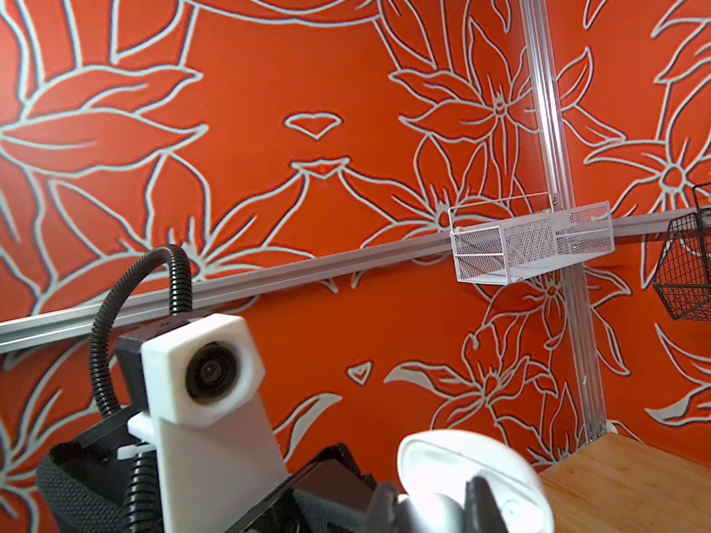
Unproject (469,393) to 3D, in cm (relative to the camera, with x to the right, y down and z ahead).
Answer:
(21.2, 21.8, 74.6)

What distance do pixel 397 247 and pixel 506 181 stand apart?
0.281 m

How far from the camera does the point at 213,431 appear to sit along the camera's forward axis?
177mm

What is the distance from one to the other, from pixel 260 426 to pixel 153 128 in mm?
516

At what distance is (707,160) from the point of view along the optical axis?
0.549 m

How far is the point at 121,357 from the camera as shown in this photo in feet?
0.582

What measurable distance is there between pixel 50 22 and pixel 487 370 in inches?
30.78

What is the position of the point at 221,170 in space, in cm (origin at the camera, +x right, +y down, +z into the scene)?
(-17.8, -12.4, 62.3)

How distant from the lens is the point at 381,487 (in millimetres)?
89

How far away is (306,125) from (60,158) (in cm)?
29.9

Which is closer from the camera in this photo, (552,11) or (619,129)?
(619,129)

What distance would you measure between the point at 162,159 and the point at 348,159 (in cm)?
25.3

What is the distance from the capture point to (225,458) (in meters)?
0.181

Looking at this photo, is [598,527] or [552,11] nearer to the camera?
[598,527]

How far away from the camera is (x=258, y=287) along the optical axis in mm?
615

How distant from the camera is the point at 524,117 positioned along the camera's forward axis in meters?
0.812

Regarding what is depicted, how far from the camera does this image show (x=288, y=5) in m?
0.661

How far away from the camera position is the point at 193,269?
609mm

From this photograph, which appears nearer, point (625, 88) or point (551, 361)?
point (625, 88)

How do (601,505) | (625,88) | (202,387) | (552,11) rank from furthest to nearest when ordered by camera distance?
(552,11), (625,88), (601,505), (202,387)

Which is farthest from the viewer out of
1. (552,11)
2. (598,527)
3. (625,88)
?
(552,11)

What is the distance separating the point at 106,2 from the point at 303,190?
315mm

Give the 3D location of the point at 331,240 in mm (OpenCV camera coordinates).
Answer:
(-32, -38, 670)
